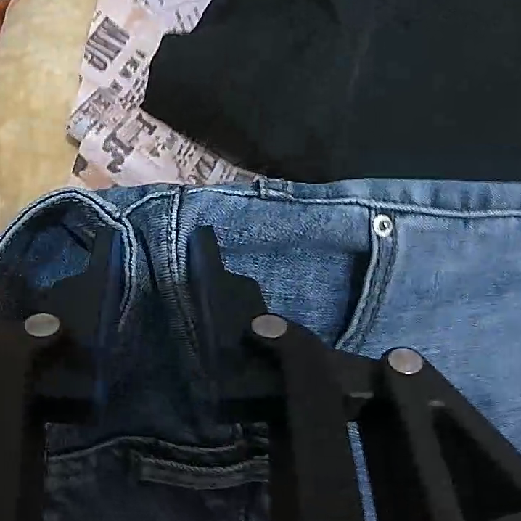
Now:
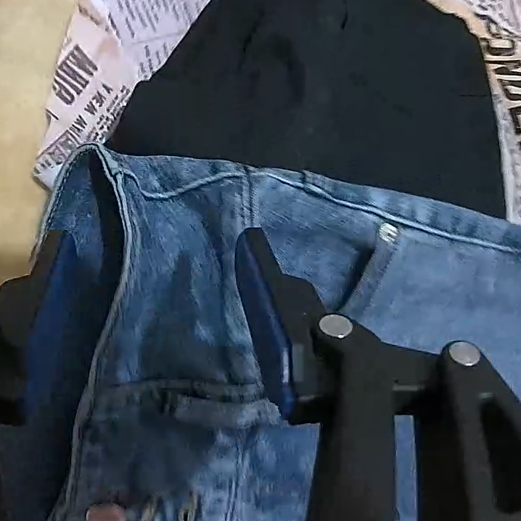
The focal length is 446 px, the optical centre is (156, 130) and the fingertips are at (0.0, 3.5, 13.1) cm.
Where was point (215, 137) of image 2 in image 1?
[255, 84]
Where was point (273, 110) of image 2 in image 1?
[314, 51]
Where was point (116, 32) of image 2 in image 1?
[145, 2]
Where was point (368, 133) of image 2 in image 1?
[419, 71]
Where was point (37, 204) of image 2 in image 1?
[69, 162]
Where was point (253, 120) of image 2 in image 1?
[294, 62]
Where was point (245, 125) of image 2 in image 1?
[286, 67]
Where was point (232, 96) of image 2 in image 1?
[269, 43]
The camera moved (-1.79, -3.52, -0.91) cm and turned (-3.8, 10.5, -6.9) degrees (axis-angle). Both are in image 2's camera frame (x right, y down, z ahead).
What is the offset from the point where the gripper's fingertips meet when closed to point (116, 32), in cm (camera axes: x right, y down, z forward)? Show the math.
Same point in image 1: (145, 2)
Lens distortion: small
Corrected for the turn = (145, 2) rotated by (3.8, -10.5, 6.9) degrees = (79, -39)
Parallax in y = -39 - 32 = -71 px
Pixels from centre = -39 - 130 = -169 px
Depth = (focal length * move down - pixels from centre * move ahead) / parallax = (446 * (-3.52) - (-169) * (-0.91)) / (-71) = (-1569.92 - 153.79) / (-71) = -1723.71 / (-71) = 24.3 cm
Right of the camera = (x - centre x) * depth / focal length = (116 - 156) * 24.3 / 446 = -2.2 cm
Down from the camera = (y - centre y) * depth / focal length = (32 - 130) * 24.3 / 446 = -5.3 cm
Offset = (right, down, depth) - fingertips = (-2.2, -5.3, 24.3) - (0.0, 3.5, 13.1) = (-2.2, -8.8, 11.2) cm
Between the fingers? no
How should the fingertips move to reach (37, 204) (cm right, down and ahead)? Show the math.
Same point in image 1: (69, 162)
Lens distortion: small
Corrected for the turn = (69, 162) rotated by (3.8, -10.5, 6.9) degrees = (-21, 117)
Parallax in y = 117 - 204 = -87 px
Pixels from centre = 117 - 130 = -13 px
Depth = (focal length * move down - pixels from centre * move ahead) / parallax = (446 * (-3.52) - (-13) * (-0.91)) / (-87) = (-1569.92 - 11.83) / (-87) = -1581.75 / (-87) = 18.2 cm
Right of the camera: about -5.0 cm
Down from the camera: about 3.2 cm
Offset = (right, down, depth) - fingertips = (-5.0, 3.2, 18.2) - (0.0, 3.5, 13.1) = (-5.0, -0.3, 5.1) cm
Between the fingers? no
